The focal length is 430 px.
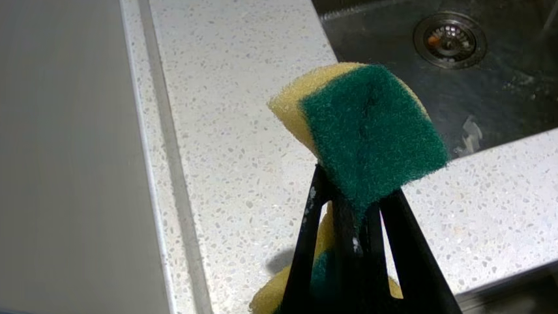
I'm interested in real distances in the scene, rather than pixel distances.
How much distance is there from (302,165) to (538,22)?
0.510 metres

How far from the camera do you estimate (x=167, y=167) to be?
0.285 meters

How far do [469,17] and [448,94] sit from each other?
14.6 cm

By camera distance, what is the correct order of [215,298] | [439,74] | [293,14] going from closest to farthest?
[215,298] < [293,14] < [439,74]

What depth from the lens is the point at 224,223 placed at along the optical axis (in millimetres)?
258

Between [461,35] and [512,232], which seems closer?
[512,232]

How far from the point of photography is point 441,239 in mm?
242

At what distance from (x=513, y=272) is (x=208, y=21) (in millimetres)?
276

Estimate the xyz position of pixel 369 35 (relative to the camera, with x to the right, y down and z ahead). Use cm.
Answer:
(12.5, -16.6, 58.9)

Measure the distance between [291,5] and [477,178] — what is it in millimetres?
192

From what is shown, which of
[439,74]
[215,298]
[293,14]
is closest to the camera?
[215,298]

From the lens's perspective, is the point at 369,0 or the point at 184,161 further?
the point at 369,0

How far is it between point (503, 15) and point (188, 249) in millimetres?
568

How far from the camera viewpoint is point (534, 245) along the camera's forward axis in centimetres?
24.0

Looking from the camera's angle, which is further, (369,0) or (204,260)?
(369,0)

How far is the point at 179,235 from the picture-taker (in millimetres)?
259

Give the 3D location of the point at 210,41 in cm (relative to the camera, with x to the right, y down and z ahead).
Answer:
(-5.0, -8.6, 33.0)

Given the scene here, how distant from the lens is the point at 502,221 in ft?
0.812

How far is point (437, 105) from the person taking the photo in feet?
1.725

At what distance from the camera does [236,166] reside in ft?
0.907

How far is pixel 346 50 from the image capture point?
0.579 metres

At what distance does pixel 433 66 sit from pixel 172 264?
1.458 ft

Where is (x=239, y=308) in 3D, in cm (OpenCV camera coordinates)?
(-2.2, 8.4, 23.4)
